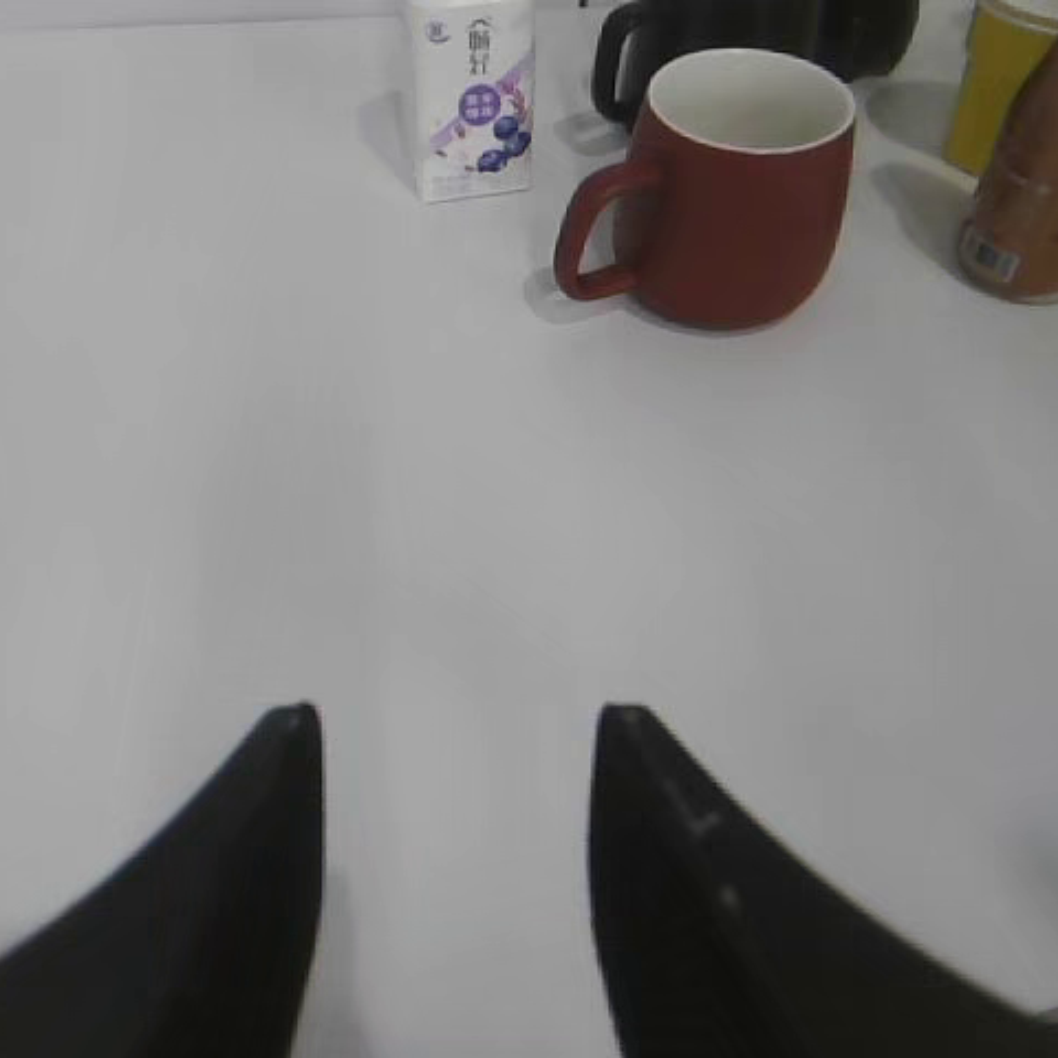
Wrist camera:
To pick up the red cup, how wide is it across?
86 mm
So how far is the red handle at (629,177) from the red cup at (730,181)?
38 mm
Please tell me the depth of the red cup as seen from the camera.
395 mm
